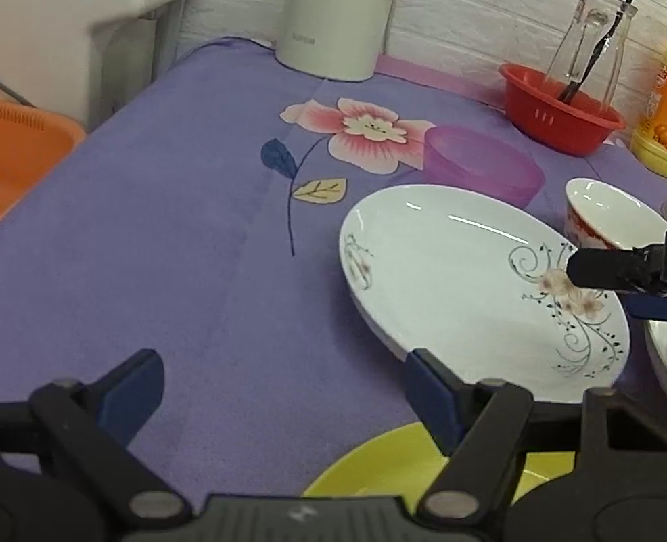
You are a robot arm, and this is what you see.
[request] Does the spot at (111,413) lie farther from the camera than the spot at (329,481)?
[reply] no
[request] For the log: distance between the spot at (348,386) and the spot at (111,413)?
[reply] around 13.5 centimetres
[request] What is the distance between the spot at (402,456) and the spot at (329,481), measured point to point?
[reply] around 3.4 centimetres
